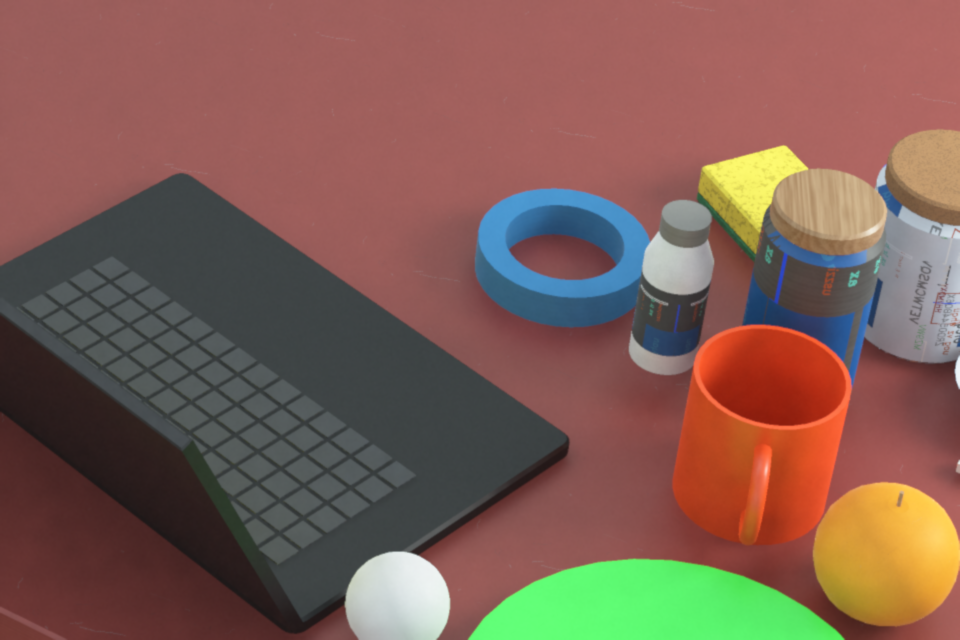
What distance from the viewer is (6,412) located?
1.815 metres

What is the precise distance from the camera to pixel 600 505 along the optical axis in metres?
1.810

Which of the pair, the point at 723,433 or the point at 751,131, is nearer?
the point at 723,433

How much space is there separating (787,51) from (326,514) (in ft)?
1.979

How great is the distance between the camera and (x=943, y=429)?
189.2cm

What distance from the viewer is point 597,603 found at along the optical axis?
1732 millimetres

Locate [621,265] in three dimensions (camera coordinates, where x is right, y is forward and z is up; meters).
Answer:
(0.089, 1.946, 0.034)

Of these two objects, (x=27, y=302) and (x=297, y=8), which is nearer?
(x=27, y=302)

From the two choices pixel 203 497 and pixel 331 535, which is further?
pixel 331 535

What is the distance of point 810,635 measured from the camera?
172.5 centimetres

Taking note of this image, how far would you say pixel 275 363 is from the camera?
186.1cm

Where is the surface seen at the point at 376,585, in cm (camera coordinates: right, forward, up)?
(-5.6, 166.9, -14.3)

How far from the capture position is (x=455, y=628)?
5.650ft

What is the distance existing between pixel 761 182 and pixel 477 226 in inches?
7.42

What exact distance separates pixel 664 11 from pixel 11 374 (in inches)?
27.10

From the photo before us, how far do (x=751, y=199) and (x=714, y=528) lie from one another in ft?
0.954

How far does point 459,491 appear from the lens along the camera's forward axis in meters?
1.790
